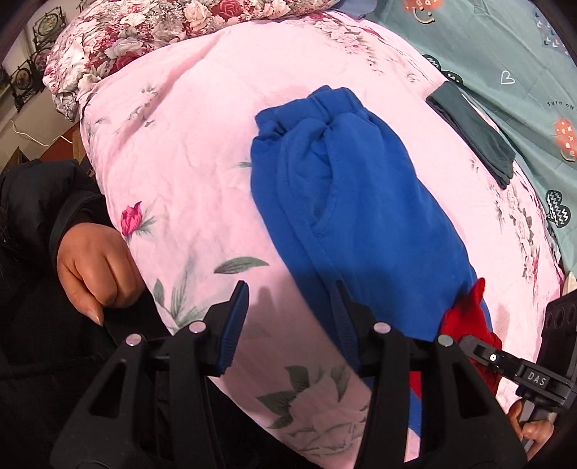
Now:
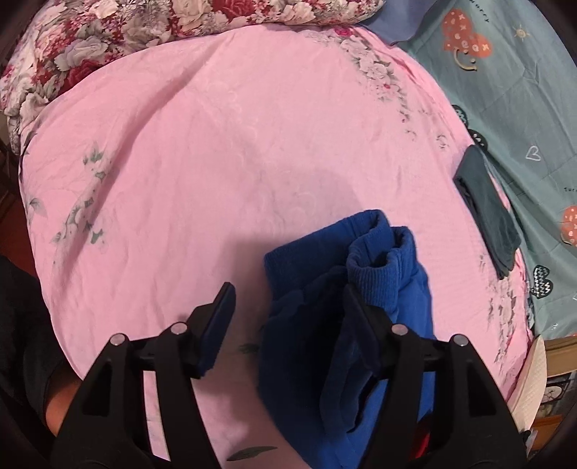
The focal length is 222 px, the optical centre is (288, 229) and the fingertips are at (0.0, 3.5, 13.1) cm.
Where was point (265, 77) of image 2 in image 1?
[256, 48]
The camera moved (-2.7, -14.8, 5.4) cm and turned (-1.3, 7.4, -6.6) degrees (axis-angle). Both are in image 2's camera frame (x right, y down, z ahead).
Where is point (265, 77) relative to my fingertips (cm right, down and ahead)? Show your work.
Match in image 1: (256, 48)
Lens distortion: too large to triangulate
Estimated depth ≈ 22.7 cm
Right of the camera ≈ -2.8 cm
Down from the camera ≈ -18.9 cm
From the fingertips = (right, down, depth) − fingertips = (-2.8, -18.9, 22.7) − (0.0, 3.5, 13.1) = (-2.8, -22.4, 9.6) cm
Would the fingertips close on that exact spot? no
